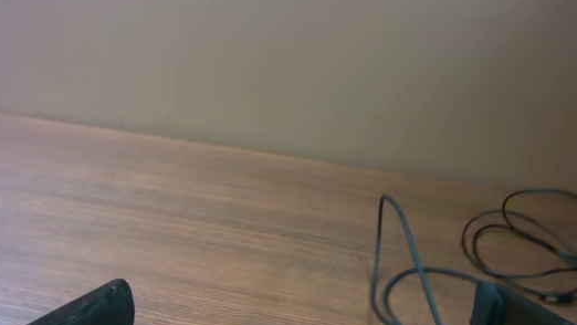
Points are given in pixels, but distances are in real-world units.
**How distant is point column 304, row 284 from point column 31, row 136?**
53.6 cm.

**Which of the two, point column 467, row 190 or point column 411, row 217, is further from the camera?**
Point column 467, row 190.

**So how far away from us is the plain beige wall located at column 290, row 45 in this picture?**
58.1 cm.

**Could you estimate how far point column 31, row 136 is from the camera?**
61.3 cm.

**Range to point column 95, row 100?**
66.9 cm.

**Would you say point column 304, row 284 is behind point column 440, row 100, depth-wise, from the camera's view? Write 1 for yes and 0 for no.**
0

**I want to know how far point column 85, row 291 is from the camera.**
32.7 cm.

